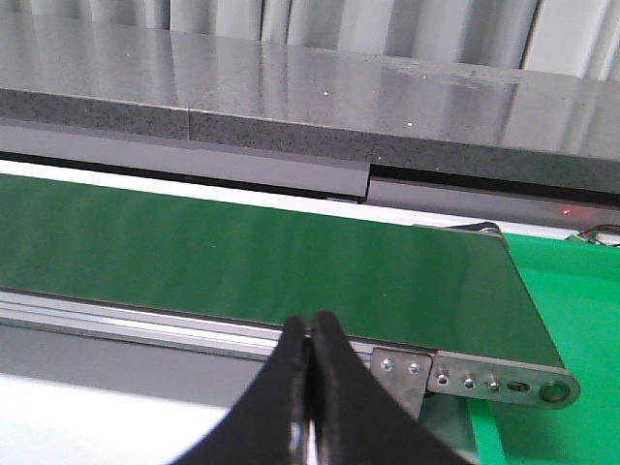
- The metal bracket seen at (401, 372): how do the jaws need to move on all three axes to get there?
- Right by 5.1 cm, down by 10.8 cm, forward by 13.2 cm.
